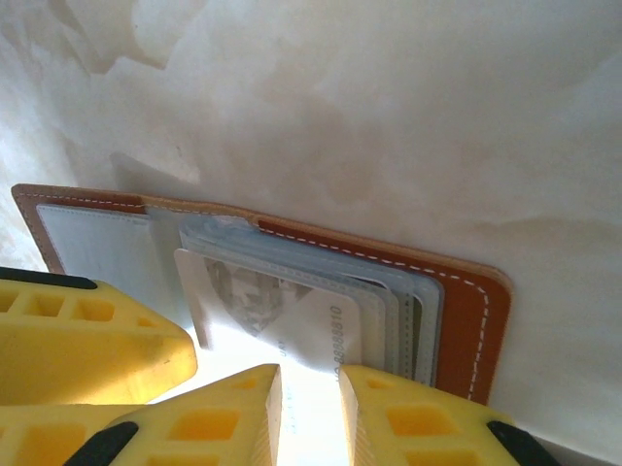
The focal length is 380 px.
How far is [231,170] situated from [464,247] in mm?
57

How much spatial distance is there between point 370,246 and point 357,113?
2.7 centimetres

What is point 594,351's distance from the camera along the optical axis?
0.066 metres

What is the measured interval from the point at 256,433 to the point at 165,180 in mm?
79

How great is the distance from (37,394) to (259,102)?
0.095 m

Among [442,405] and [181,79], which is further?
[181,79]

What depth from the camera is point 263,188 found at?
3.64 inches

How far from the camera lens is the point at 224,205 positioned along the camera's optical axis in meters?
0.103

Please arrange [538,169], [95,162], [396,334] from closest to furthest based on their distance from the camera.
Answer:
[538,169], [396,334], [95,162]

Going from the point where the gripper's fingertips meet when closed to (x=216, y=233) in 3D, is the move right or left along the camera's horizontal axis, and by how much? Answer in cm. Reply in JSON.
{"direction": "left", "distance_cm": 2.5}

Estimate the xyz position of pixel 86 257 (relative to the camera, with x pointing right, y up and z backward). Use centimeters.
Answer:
(-7.9, -0.7, -13.4)

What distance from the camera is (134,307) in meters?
0.112

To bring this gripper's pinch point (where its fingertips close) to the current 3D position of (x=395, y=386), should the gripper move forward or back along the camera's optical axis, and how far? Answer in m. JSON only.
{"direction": "back", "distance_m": 0.018}

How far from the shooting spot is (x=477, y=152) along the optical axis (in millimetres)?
62

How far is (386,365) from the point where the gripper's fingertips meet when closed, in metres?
0.020

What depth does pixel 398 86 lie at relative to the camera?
64 mm

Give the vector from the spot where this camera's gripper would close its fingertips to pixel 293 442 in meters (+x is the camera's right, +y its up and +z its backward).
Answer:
(-0.006, -0.027, -0.022)

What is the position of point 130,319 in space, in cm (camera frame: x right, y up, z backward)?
(-5.0, -2.3, -10.6)

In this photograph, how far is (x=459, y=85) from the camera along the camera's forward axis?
59mm

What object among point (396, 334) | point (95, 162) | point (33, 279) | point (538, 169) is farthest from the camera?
point (95, 162)

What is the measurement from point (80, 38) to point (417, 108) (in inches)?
3.84

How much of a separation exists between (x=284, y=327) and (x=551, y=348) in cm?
5.6

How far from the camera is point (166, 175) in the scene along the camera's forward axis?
112 mm

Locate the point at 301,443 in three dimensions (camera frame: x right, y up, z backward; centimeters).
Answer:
(-0.3, -6.1, -11.3)

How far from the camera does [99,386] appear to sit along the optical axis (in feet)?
0.341

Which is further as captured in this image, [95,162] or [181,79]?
[95,162]
